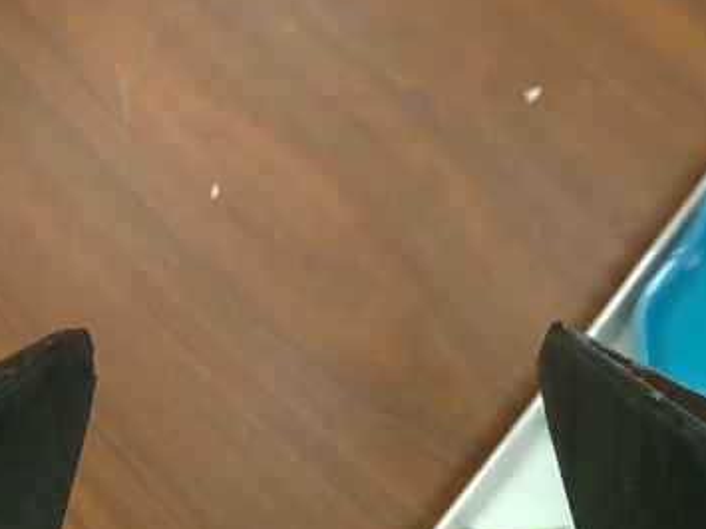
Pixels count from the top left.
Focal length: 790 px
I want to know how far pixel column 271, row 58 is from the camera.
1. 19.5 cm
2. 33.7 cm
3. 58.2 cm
2
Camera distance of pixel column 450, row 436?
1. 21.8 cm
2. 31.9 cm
2
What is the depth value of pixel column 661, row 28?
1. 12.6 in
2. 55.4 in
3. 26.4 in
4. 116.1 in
1
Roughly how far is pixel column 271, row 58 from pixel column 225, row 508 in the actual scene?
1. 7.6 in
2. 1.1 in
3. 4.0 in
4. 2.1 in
1
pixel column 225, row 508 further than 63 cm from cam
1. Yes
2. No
2
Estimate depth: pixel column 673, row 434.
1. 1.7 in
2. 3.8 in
2
